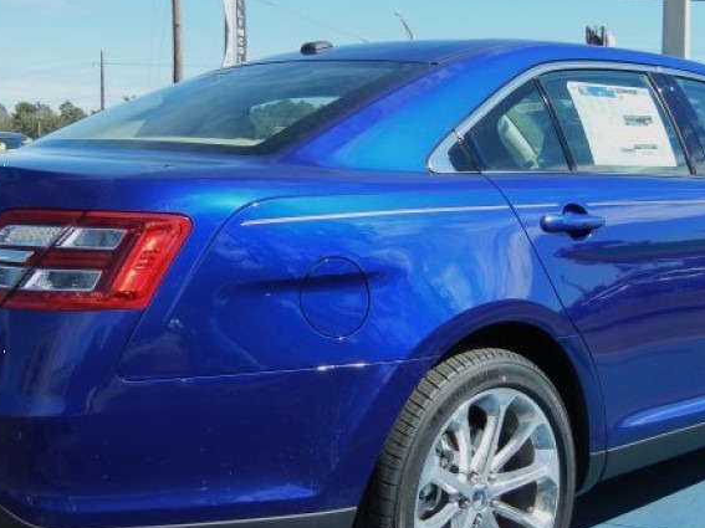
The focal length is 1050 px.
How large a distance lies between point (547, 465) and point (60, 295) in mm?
1423

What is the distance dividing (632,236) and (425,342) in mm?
915

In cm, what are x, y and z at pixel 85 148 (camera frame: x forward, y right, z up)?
(301, -76, 33)

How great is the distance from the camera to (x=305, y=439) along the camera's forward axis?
2.34 metres

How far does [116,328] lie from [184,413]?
0.23 m

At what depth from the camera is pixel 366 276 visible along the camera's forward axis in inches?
95.6

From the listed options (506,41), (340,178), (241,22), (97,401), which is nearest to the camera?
(97,401)

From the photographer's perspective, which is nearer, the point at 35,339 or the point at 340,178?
the point at 35,339

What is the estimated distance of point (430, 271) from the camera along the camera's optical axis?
2538 millimetres

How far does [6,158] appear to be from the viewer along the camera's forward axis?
2612mm

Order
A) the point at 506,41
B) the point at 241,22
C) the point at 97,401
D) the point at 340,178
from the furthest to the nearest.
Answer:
the point at 241,22
the point at 506,41
the point at 340,178
the point at 97,401

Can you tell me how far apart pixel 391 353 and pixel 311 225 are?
35 centimetres

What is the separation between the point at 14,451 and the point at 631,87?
237 centimetres

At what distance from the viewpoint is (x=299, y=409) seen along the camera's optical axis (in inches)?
91.2

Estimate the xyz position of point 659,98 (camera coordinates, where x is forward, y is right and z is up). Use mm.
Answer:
(3648, 1084, 583)

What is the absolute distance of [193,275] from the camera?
220 centimetres

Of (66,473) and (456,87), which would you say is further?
(456,87)

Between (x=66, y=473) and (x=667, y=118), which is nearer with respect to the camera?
(x=66, y=473)

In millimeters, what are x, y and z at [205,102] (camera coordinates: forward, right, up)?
(3331, -467, 516)

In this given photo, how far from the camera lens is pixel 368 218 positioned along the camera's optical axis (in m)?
2.47

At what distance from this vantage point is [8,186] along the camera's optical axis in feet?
7.62

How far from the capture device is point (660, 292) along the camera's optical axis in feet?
10.4

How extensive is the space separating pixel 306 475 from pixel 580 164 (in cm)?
141
